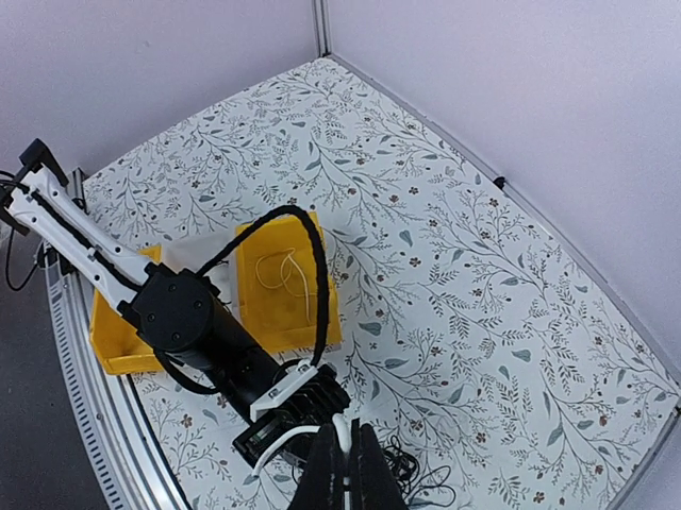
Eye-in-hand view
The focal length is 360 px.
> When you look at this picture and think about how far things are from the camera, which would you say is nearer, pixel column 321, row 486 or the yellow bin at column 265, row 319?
Pixel column 321, row 486
